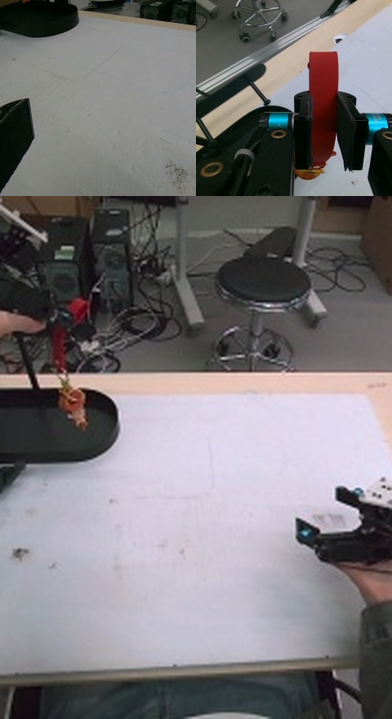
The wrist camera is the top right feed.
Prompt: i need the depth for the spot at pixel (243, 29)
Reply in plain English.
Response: Roughly 129.9 cm from the viewpoint.

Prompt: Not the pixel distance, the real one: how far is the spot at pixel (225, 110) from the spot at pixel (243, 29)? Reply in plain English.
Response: I get 105.4 cm.

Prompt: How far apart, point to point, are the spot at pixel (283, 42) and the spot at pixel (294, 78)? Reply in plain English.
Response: I get 90.9 cm.

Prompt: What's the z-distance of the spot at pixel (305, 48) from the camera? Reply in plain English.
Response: It's roughly 47.5 cm from the lens.

